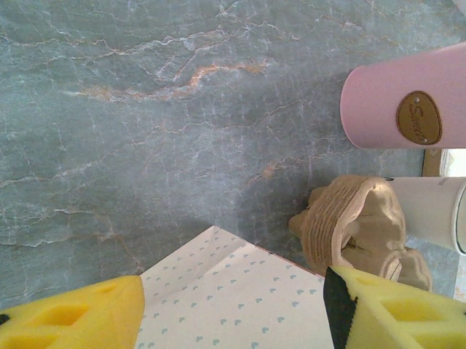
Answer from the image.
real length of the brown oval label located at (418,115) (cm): 5.4
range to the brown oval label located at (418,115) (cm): 27.4
